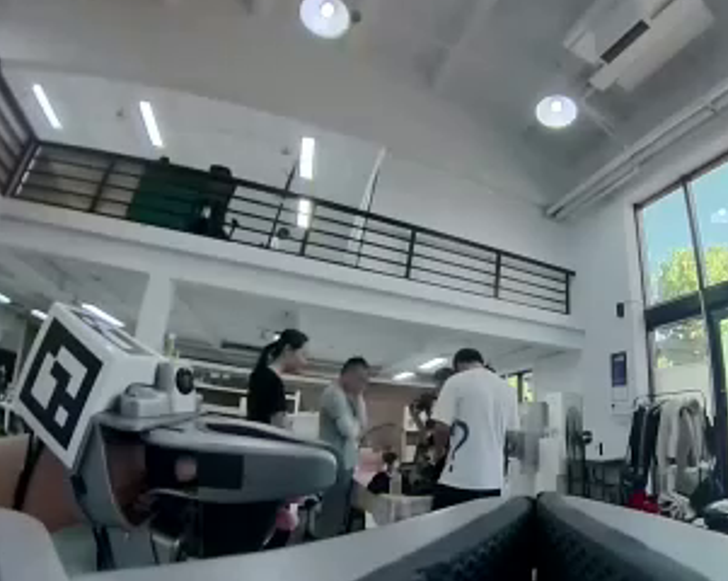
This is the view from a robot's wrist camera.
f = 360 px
Camera distance of the point at (697, 282)?
(A) 11.3 ft
(B) 4.2 ft
(C) 6.9 ft
=> A
The point at (567, 371) nearer to the lens than the point at (632, 194)?
(A) No
(B) Yes
=> A
How far from the camera would you say the point at (663, 284) is?
(A) 7.0 ft
(B) 13.4 ft
(C) 3.7 ft
=> B
Figure out whether the point at (615, 393) or the point at (494, 219) is nearer the camera.
(A) the point at (615, 393)
(B) the point at (494, 219)
=> A
How far into the scene is the point at (472, 289), counting from the camera?
(A) 27.5 ft
(B) 8.4 ft
(C) 18.5 ft
(D) 12.5 ft
=> C
So how far is the point at (567, 371) from the point at (494, 219)?
(A) 9.8 ft
(B) 5.0 ft
=> A
How far does the point at (615, 393) sit from the point at (697, 282)?
(A) 62.1 ft
(B) 6.8 ft
(C) 14.2 ft
(D) 29.7 ft
=> B
Using depth, how far is the point at (663, 284) from the point at (472, 289)?
(A) 9.9 ft
(B) 17.2 ft
=> A
